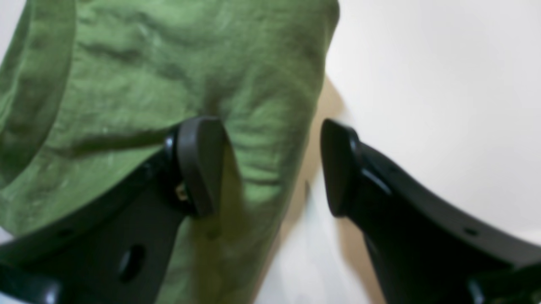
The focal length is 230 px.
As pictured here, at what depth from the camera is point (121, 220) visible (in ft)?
0.199

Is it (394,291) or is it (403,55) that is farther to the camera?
(403,55)

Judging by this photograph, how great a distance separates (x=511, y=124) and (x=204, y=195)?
192mm

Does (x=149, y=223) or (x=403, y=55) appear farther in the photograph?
(x=403, y=55)

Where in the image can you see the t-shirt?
(170, 63)

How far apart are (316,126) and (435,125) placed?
0.076 m

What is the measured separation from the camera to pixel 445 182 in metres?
0.145

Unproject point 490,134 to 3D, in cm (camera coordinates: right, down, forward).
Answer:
(14.0, -1.2, 14.7)

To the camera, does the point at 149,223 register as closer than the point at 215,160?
Yes

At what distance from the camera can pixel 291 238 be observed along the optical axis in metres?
0.147

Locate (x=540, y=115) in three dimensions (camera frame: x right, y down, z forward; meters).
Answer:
(0.174, -0.024, 0.146)

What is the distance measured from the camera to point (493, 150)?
145 mm

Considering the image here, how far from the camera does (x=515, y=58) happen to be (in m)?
0.152

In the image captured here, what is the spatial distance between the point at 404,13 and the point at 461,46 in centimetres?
4.4

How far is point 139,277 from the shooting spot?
6.8 cm

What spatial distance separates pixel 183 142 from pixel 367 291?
138 mm

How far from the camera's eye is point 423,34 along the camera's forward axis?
0.518ft

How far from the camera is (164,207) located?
0.079m
